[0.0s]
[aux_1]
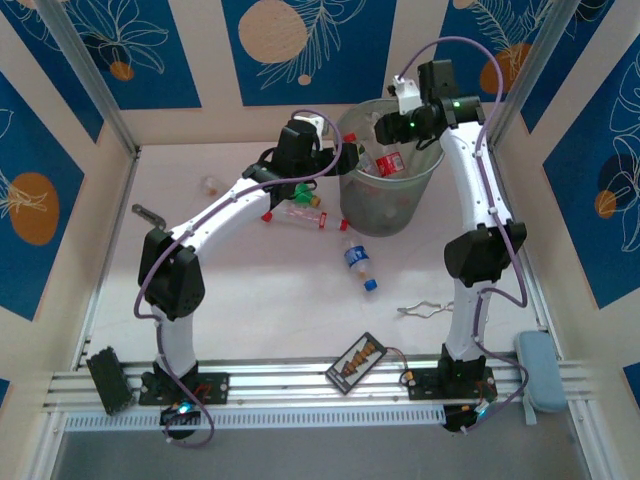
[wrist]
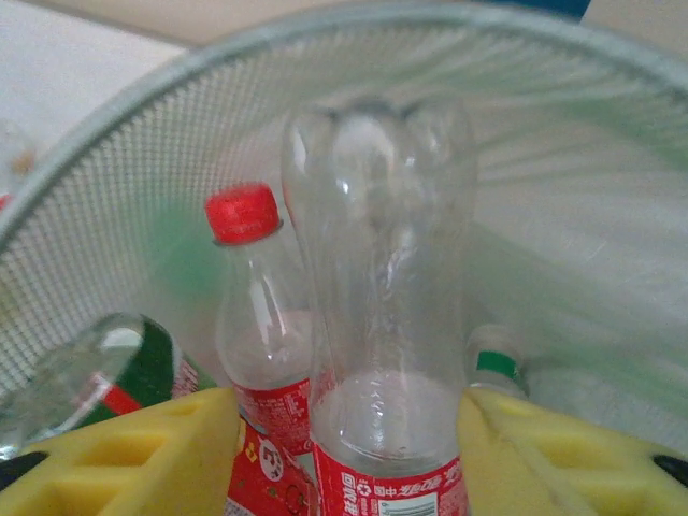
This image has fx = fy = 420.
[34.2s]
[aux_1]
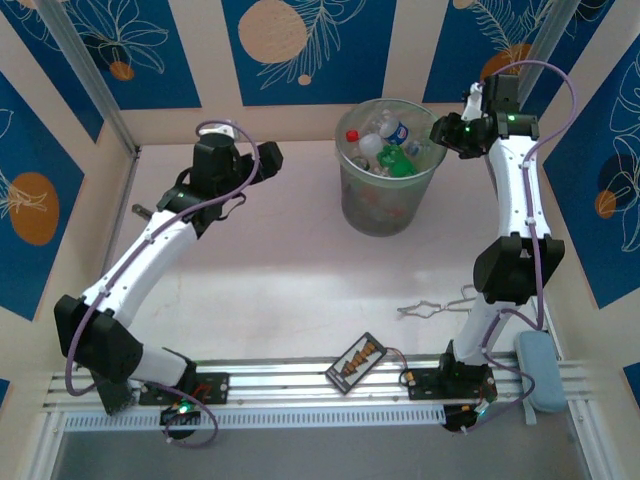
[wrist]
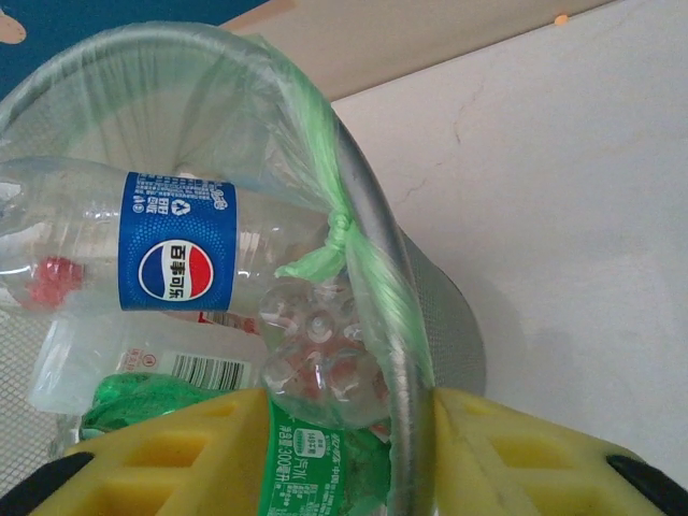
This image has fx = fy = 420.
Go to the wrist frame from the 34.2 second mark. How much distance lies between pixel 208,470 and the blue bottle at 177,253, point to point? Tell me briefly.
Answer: Close to 107mm.
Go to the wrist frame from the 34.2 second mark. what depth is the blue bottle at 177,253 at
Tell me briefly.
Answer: Looks like 154mm.
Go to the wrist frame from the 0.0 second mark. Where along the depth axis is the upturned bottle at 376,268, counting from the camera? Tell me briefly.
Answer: Approximately 147mm.
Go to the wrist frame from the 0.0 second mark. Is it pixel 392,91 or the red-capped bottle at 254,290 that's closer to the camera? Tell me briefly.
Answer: Going with pixel 392,91.
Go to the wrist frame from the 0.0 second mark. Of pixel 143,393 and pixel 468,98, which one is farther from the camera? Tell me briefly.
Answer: Pixel 468,98.
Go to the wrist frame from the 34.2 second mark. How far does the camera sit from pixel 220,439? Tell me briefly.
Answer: 68mm from the camera.
